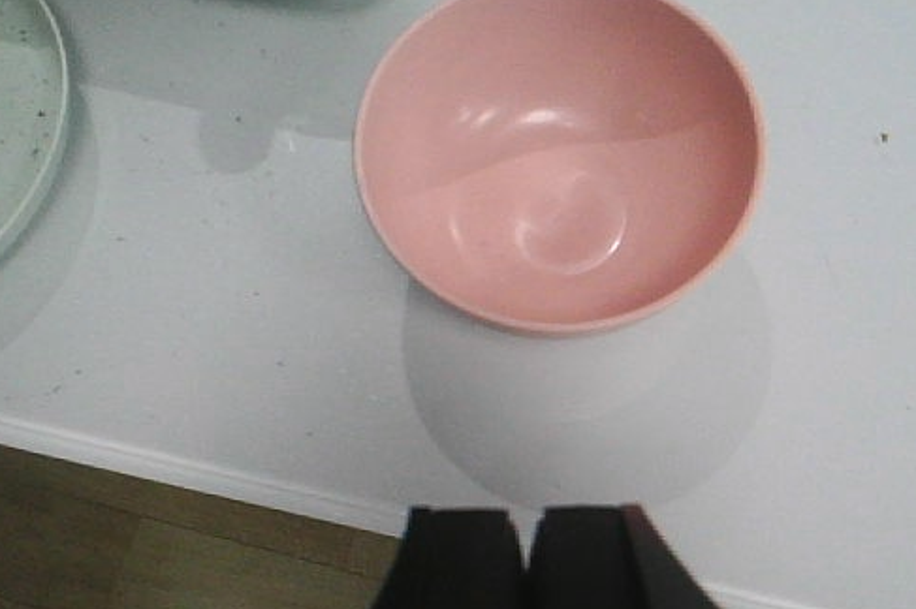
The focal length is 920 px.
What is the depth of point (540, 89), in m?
0.357
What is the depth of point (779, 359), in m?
0.339
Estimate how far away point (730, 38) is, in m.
0.386
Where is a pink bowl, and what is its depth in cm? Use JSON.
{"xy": [559, 128], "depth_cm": 36.1}
